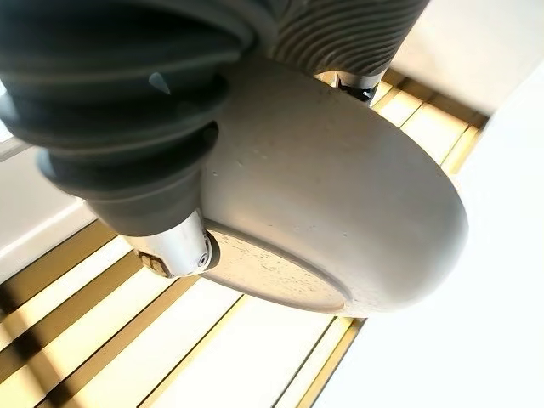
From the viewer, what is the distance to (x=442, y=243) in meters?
0.093

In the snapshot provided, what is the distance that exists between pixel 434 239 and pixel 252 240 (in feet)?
0.203

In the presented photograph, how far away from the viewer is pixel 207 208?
0.281 feet

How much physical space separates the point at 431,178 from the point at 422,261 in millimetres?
29

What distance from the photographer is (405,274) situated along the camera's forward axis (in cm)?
9.6

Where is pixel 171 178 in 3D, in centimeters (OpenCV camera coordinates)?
(-2.0, -0.9, 6.2)

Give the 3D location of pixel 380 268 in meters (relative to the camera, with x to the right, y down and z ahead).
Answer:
(0.042, 0.018, 0.094)

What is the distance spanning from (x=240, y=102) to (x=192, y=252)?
0.051 metres

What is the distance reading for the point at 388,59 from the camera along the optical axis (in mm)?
101

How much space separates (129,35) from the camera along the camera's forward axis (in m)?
0.043

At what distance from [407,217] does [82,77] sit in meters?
0.091

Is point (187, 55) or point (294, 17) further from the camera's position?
point (294, 17)

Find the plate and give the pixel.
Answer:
(340, 221)

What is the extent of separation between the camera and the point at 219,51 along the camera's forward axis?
5.3cm

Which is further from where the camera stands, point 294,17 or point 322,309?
point 322,309

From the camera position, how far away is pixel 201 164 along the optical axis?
0.220 ft

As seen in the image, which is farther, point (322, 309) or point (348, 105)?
point (322, 309)

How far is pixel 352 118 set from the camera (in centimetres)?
7.5
